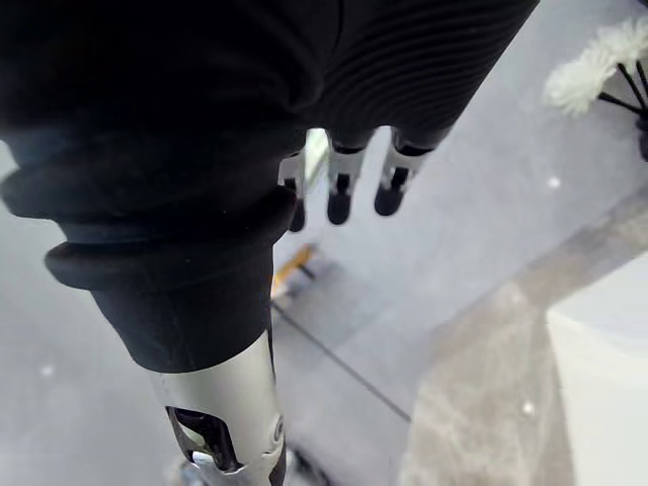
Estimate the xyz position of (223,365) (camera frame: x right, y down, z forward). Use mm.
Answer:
(-21, 25, 70)

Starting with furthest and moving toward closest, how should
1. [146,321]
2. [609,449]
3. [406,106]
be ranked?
[609,449] > [406,106] > [146,321]

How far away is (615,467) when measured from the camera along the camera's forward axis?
18.8 centimetres

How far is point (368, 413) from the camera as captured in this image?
0.65 meters

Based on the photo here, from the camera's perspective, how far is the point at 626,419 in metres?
0.21

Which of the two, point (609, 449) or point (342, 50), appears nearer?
point (342, 50)

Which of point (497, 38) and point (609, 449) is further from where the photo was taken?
point (609, 449)

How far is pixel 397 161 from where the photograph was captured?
0.443 ft

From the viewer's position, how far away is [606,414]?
220mm

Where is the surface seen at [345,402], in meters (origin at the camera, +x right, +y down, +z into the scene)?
(0.065, 0.323, 0.668)

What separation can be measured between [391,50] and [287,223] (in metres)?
0.04

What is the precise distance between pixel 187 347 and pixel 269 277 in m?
0.02

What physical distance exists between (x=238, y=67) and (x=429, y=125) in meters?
0.07

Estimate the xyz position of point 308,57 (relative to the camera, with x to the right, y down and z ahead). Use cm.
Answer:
(-0.1, -3.6, 5.5)

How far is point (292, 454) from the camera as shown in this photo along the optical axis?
0.83 meters

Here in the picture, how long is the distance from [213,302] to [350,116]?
63 millimetres

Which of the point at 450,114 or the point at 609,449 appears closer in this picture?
the point at 450,114

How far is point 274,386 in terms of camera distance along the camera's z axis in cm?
8.7

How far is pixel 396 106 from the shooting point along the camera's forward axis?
0.08m

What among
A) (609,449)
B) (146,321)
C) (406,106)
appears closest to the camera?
(146,321)

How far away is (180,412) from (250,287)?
0.04 metres

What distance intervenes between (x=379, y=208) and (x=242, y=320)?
12.9 cm

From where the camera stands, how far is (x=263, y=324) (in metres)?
0.07
